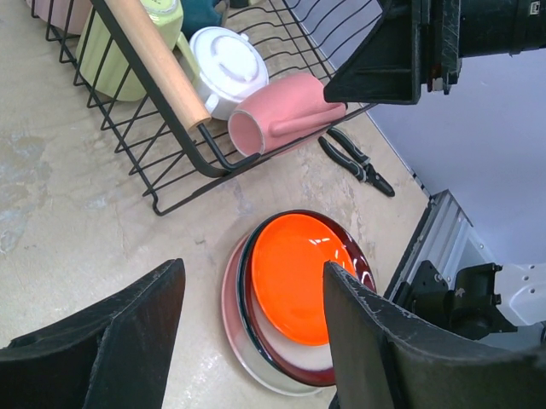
<question>Which way should the camera turn, left or right, for the yellow-green mug to leave the frame before whatever is at the centre of the current view does?</question>
<answer>Right</answer>
<question>In photo terms, if a rope tied to the yellow-green mug is pulled leftwards, does the yellow-green mug move toward the centre or away from the centre?</question>
<answer>Away from the centre</answer>
